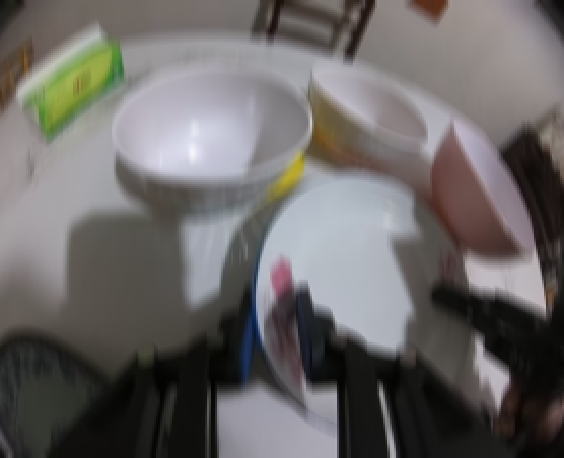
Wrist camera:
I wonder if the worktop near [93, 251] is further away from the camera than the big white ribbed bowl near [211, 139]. no
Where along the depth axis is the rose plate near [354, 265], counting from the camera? It's 0.150 m away.
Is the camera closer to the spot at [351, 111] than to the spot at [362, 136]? no
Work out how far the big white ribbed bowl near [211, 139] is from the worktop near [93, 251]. Approximately 0.121 m.
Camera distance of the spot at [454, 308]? It's about 0.127 m away.
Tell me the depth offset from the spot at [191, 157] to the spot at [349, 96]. I'd say 0.045 m.
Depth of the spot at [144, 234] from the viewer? Around 0.131 m.
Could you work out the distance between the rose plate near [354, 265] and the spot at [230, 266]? Around 0.082 m, point to point.
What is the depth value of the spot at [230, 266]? 0.136 m.
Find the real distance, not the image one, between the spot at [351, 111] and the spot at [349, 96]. Just about 0.018 m.
